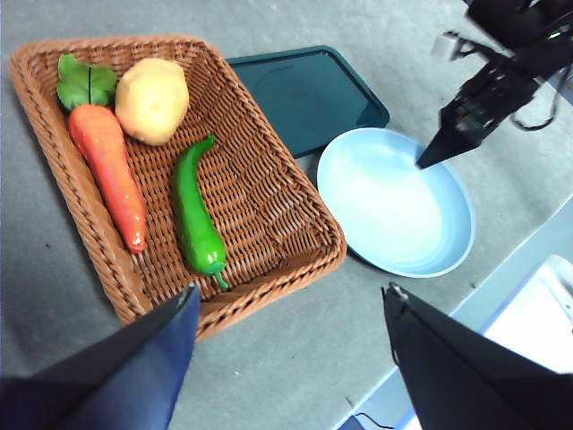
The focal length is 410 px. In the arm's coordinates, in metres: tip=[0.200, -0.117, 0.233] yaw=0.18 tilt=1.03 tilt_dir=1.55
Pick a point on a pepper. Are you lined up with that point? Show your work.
Pepper: at (195, 210)
Spot straight below the gripper: below the picture
Error right in the picture ≈ -0.029 m
Error up in the picture ≈ 0.154 m
Picture right, in the arm's axes = (cos(yaw), sin(yaw)) = (cos(0.18), sin(0.18)) = (0.984, 0.179)
Picture up, in the arm's axes = (-sin(yaw), cos(yaw)) = (-0.179, 0.984)
Move = error right × picture right + error up × picture up = -0.029 × (0.984, 0.179) + 0.154 × (-0.179, 0.984) = (-0.056, 0.146) m
Target = tip + move = (0.200, -0.117) + (-0.056, 0.146) = (0.144, 0.029) m
Length of the move = √((-0.056)² + 0.146²) = 0.156 m
Lined up (within 0.02 m)? 0.156 ≥ 0.02, so no
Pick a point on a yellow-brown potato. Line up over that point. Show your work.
Yellow-brown potato: at (152, 100)
Spot straight below the gripper: below the picture
Error right in the picture ≈ -0.081 m
Error up in the picture ≈ 0.240 m
Picture right, in the arm's axes = (cos(yaw), sin(yaw)) = (cos(0.18), sin(0.18)) = (0.984, 0.179)
Picture up, in the arm's axes = (-sin(yaw), cos(yaw)) = (-0.179, 0.984)
Move = error right × picture right + error up × picture up = -0.081 × (0.984, 0.179) + 0.240 × (-0.179, 0.984) = (-0.123, 0.222) m
Target = tip + move = (0.200, -0.117) + (-0.123, 0.222) = (0.077, 0.105) m
Length of the move = √((-0.123)² + 0.222²) = 0.254 m
Lined up to begin with (within 0.02 m)? 0.254 ≥ 0.02, so no
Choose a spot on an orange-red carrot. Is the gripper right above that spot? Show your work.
Orange-red carrot: at (107, 171)
Spot straight below the gripper: below the picture
Error right in the picture ≈ -0.101 m
Error up in the picture ≈ 0.174 m
Picture right, in the arm's axes = (cos(yaw), sin(yaw)) = (cos(0.18), sin(0.18)) = (0.984, 0.179)
Picture up, in the arm's axes = (-sin(yaw), cos(yaw)) = (-0.179, 0.984)
Move = error right × picture right + error up × picture up = -0.101 × (0.984, 0.179) + 0.174 × (-0.179, 0.984) = (-0.131, 0.153) m
Target = tip + move = (0.200, -0.117) + (-0.131, 0.153) = (0.069, 0.036) m
Length of the move = √((-0.131)² + 0.153²) = 0.201 m
Lined up (within 0.02 m)? 0.201 ≥ 0.02, so no
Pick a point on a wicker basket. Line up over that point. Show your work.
Wicker basket: at (260, 179)
Spot straight below the gripper: below the picture
Error right in the picture ≈ 0.028 m
Error up in the picture ≈ 0.217 m
Picture right, in the arm's axes = (cos(yaw), sin(yaw)) = (cos(0.18), sin(0.18)) = (0.984, 0.179)
Picture up, in the arm's axes = (-sin(yaw), cos(yaw)) = (-0.179, 0.984)
Move = error right × picture right + error up × picture up = 0.028 × (0.984, 0.179) + 0.217 × (-0.179, 0.984) = (-0.011, 0.219) m
Target = tip + move = (0.200, -0.117) + (-0.011, 0.219) = (0.189, 0.102) m
Length of the move = √((-0.011)² + 0.219²) = 0.219 m
Lined up to begin with (within 0.02 m)? 0.219 ≥ 0.02, so no
